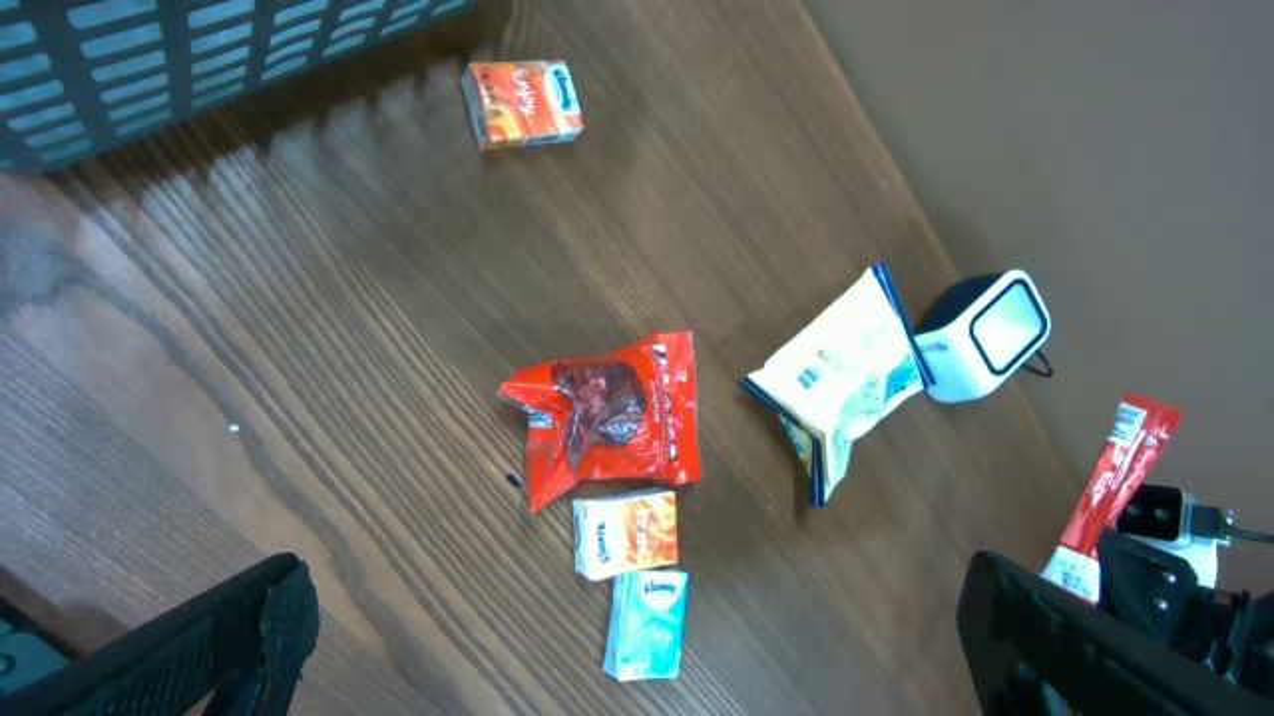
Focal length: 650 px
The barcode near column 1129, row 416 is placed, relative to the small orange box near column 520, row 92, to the right in this shot.
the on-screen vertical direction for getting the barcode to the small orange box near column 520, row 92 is up
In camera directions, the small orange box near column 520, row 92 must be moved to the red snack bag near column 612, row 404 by 2.5 inches right, 8.3 inches down and 0.4 inches back.
